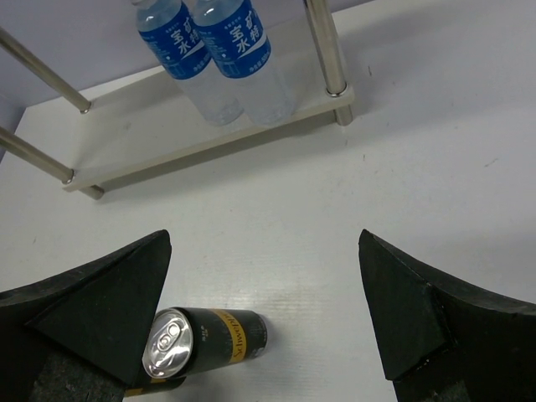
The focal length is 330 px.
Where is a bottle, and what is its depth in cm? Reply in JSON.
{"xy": [228, 24], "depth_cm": 31.3}
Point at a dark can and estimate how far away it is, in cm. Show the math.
Pixel: (193, 341)
Edges: (205, 309), (205, 371)
Size in pixels = 371 − 309 = 62 px
Real size ≈ 5.2 cm
Depth = focal length × real size ÷ size in pixels = 330 × 5.2 ÷ 62 = 27.7 cm
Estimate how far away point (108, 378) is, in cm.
9.7
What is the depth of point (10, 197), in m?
0.701
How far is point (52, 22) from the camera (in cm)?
64.4
